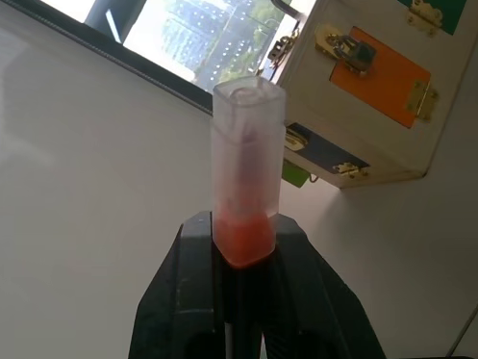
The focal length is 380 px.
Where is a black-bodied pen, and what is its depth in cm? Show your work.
Pixel: (248, 170)
Edges: (244, 267), (249, 77)
Span in the image = √((249 - 244)² + (267 - 77)²) = 190 px
Physical span ≈ 3.4 cm
Depth = focal length × physical span / span in the image = 380 × 3.4 / 190 = 6.8 cm
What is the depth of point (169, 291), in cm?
6.6
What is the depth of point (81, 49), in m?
0.661
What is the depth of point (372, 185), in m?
0.319
